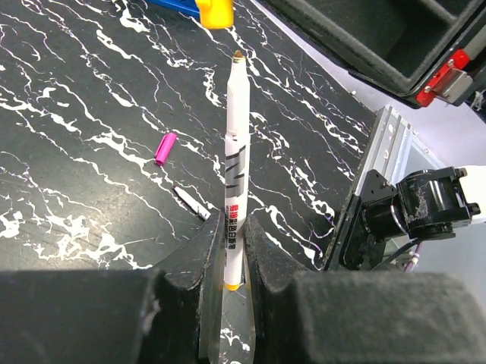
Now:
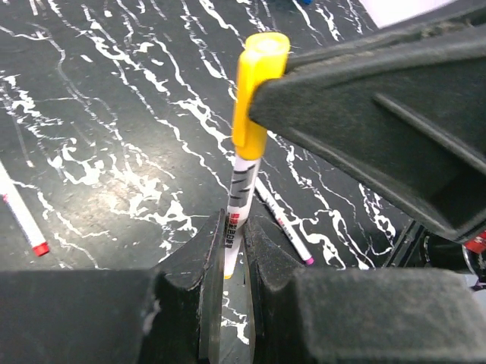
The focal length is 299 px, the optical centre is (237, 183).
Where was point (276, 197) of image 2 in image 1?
[209, 206]
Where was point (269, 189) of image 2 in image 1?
[200, 200]
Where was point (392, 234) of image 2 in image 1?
[332, 215]
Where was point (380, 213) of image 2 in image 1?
[316, 198]
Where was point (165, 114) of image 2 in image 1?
[80, 152]
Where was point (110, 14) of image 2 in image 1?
[3, 68]
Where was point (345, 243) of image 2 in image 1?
[287, 234]
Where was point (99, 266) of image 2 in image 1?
hidden
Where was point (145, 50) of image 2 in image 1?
[48, 95]
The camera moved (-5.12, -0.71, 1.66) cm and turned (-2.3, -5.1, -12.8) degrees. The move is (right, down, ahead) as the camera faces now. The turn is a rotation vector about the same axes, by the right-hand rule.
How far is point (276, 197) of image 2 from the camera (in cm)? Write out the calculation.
In image 1: (209, 206)
Lens distortion: small
Without the rotation = (209, 206) rotated by (2.3, 5.1, 12.8) degrees = (232, 190)
Parallax in x = 232 - 276 = -44 px
Pixels from centre = 232 - 237 = -5 px
Depth = (focal length * move right - pixels from centre * move ahead) / parallax = (299 * (-5.12) - (-5) * 1.66) / (-44) = (-1530.88 - (-8.3)) / (-44) = -1522.58 / (-44) = 34.6 cm
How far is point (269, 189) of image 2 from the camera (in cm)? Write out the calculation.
In image 1: (200, 200)
Lens distortion: small
Without the rotation = (200, 200) rotated by (2.3, 5.1, 12.8) degrees = (225, 182)
Parallax in x = 225 - 269 = -44 px
Pixels from centre = 225 - 237 = -12 px
Depth = (focal length * move right - pixels from centre * move ahead) / parallax = (299 * (-5.12) - (-12) * 1.66) / (-44) = (-1530.88 - (-19.92)) / (-44) = -1510.96 / (-44) = 34.3 cm
